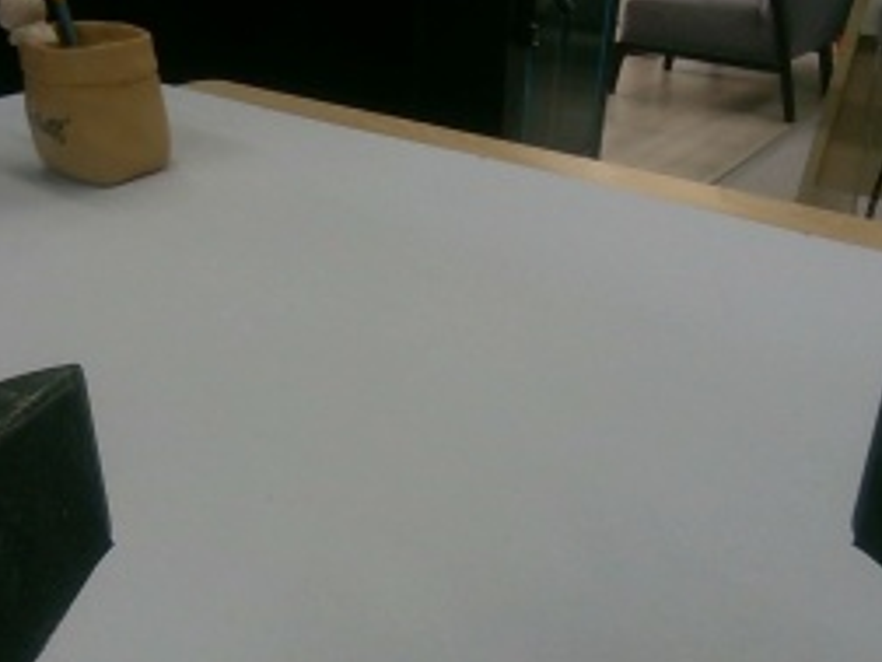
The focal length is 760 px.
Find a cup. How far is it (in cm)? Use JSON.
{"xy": [96, 103], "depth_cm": 42.3}
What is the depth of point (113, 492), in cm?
23.6
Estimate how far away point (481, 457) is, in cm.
24.9
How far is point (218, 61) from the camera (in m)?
1.355
